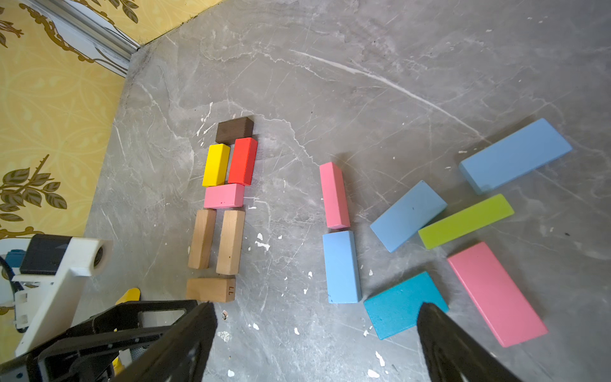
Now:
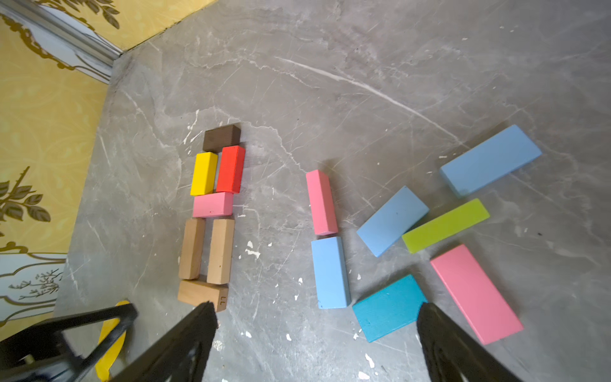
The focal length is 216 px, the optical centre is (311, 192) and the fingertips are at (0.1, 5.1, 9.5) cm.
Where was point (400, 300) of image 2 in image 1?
[414, 297]
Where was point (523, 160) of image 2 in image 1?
[551, 156]
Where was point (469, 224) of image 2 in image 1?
[491, 221]
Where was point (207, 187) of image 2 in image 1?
[219, 178]
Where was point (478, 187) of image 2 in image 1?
[501, 183]
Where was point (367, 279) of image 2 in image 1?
[380, 275]
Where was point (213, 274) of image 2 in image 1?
[222, 265]
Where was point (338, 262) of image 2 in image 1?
[350, 257]
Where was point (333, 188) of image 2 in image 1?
[346, 182]
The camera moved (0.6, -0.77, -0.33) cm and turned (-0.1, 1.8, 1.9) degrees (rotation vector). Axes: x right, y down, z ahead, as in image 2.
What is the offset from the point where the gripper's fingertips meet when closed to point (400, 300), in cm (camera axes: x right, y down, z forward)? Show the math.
In image 1: (414, 297)
Lens distortion: small
Corrected for the turn = (414, 297) rotated by (0.1, -1.8, -1.9) degrees = (409, 292)
Parallax in x = 409 - 400 = 9 px, too small to triangulate
Estimated depth ≈ 18.2 cm
Right of the camera ≈ 7.5 cm
Down from the camera ≈ 8.5 cm
Offset = (right, down, depth) - fingertips = (7.5, 8.5, 18.2) - (0.1, 5.1, 9.5) = (7.4, 3.4, 8.7) cm
Is that point where the fingertips would close? no
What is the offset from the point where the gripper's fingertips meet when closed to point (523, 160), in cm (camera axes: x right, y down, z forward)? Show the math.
In image 1: (551, 156)
Lens distortion: small
Corrected for the turn = (551, 156) rotated by (0.1, -1.8, -1.9) degrees = (535, 149)
Parallax in x = 535 - 523 = 12 px
Pixels from centre = 535 - 311 = 224 px
Depth = (focal length · move right - pixels from centre · move ahead) / parallax = (216 · 0.6 - 224 · (-0.33)) / 12 = (129.6 - (-73.92)) / 12 = 203.52 / 12 = 17.0 cm
Right of the camera ≈ 16.7 cm
Down from the camera ≈ -2.3 cm
Offset = (right, down, depth) - fingertips = (16.7, -2.3, 17.0) - (0.1, 5.1, 9.5) = (16.6, -7.4, 7.5) cm
Is that point where the fingertips would close? no
